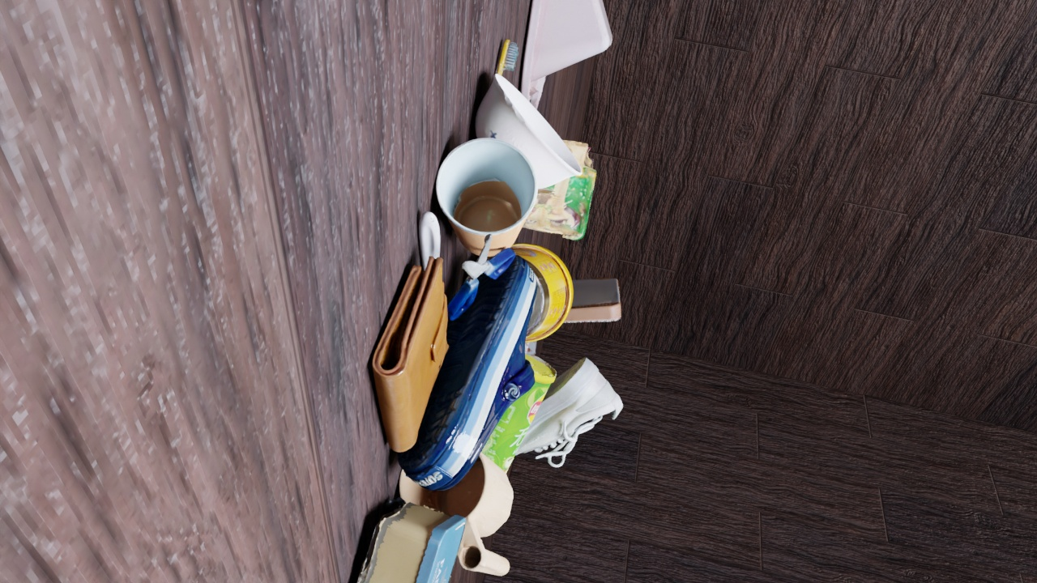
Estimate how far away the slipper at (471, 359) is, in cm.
68.0
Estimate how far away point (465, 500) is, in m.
0.662
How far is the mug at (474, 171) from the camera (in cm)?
62.8
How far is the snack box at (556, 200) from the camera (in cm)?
91.4
